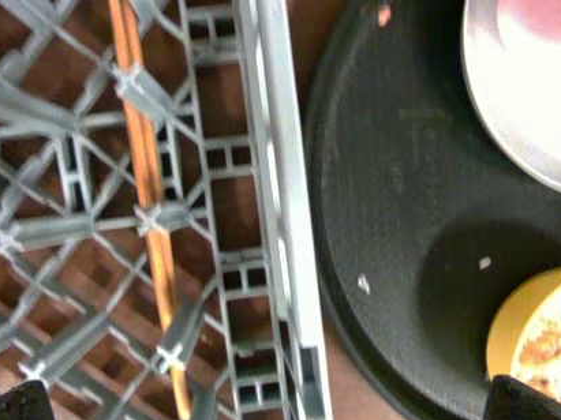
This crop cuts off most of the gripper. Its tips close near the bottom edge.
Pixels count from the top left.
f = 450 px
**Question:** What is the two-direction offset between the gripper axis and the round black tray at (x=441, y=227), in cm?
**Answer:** Go 10.2 cm to the right and 3.4 cm down.

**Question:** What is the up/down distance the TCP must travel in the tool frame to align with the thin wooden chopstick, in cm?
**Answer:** Should be 7.4 cm up.

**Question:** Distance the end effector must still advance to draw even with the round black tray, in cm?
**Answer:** Approximately 17.3 cm.

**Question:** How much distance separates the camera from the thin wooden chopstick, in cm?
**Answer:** Somewhere near 21.7 cm.

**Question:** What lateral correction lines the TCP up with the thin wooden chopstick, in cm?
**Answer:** 7.1 cm to the left, more or less.

